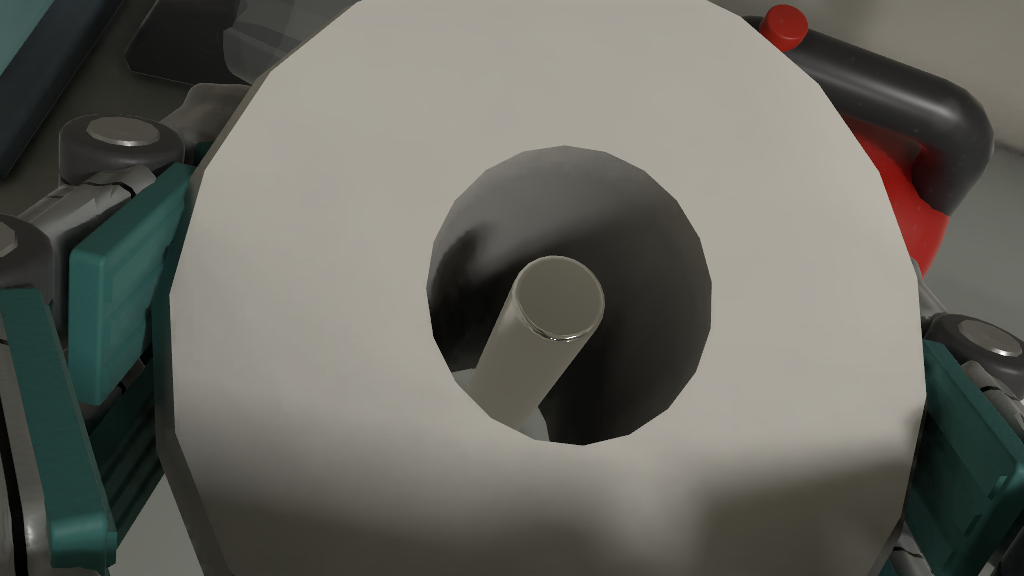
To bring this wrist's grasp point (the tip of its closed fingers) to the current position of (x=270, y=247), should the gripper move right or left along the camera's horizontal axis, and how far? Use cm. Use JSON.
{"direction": "left", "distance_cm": 3.2}

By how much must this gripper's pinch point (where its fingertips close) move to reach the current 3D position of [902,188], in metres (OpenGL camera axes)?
(0.155, 0.046, -0.213)

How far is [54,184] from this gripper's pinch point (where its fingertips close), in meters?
0.342

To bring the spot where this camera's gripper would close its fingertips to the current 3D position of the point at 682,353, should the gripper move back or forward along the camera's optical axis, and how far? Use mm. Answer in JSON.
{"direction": "back", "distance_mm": 29}

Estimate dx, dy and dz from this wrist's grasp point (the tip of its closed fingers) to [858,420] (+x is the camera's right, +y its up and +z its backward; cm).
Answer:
(3.9, -1.1, 4.0)

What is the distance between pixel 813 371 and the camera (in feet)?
0.361

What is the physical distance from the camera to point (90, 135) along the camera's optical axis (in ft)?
0.366

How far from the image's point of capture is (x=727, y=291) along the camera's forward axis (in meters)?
0.112

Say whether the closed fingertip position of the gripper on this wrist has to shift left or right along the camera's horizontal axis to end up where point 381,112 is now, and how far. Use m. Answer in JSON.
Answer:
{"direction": "left", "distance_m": 0.020}

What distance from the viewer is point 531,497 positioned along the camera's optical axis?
3.88 inches

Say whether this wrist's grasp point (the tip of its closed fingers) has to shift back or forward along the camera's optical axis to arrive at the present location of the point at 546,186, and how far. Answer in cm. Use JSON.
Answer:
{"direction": "back", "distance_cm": 2.2}

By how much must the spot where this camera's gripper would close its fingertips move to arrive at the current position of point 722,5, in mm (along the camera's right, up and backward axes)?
(113, 162, -344)

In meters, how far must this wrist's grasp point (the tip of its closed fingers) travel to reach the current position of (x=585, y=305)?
0.038

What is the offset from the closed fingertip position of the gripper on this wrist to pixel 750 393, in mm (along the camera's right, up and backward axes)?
(26, -8, 41)

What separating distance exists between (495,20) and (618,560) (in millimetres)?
72

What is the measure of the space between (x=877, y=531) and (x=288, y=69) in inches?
3.60

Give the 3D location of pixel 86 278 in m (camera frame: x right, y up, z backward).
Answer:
(-0.043, 0.001, -0.090)

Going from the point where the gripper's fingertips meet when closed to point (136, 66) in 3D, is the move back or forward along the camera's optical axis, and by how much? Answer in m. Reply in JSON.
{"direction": "forward", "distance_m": 0.279}

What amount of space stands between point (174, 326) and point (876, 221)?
0.296 feet

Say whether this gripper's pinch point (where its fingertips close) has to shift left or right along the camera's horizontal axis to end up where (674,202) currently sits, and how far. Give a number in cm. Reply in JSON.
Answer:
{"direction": "right", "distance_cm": 1.8}
